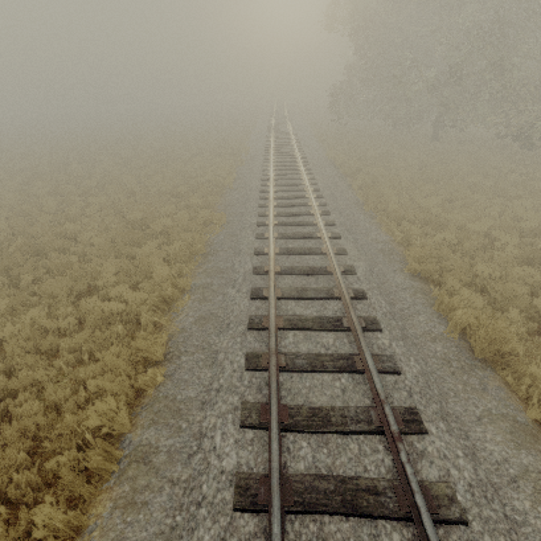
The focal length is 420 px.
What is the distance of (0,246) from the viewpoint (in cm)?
1268

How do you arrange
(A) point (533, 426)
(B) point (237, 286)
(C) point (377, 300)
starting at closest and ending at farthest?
(A) point (533, 426) → (C) point (377, 300) → (B) point (237, 286)

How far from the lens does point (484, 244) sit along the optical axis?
536 inches

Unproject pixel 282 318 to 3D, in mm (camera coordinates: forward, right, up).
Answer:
(8539, 193, -917)

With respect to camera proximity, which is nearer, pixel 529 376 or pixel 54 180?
pixel 529 376

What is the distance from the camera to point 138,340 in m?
7.76

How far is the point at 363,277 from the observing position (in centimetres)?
1038

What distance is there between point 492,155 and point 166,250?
2011 centimetres

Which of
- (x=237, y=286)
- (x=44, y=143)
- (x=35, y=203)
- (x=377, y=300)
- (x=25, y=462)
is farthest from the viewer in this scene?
(x=44, y=143)

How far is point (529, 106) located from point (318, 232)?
1692cm

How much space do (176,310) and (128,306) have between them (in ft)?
4.05

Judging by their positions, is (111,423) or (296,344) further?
(296,344)

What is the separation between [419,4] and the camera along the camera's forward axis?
25.7m

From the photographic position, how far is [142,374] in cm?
779

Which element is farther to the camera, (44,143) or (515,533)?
(44,143)

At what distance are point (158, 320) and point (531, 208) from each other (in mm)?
14050

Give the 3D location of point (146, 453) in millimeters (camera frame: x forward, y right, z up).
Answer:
(5786, -1726, -2484)

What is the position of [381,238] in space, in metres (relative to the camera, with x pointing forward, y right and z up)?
(13.19, 3.27, 1.00)

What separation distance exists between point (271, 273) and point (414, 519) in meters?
5.96

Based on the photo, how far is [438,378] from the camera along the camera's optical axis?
24.0 feet

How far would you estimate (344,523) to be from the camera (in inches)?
192

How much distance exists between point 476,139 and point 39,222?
2733 cm

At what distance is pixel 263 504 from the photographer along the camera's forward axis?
4950 millimetres
